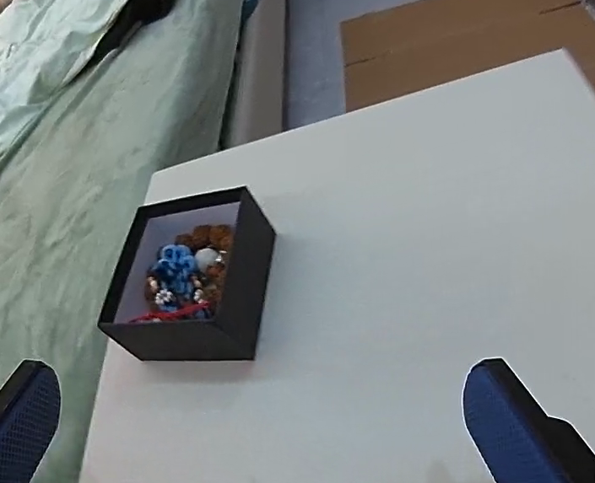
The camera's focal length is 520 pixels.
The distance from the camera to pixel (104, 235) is 534 mm.
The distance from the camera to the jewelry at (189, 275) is 387 mm.
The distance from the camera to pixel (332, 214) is 422 mm.
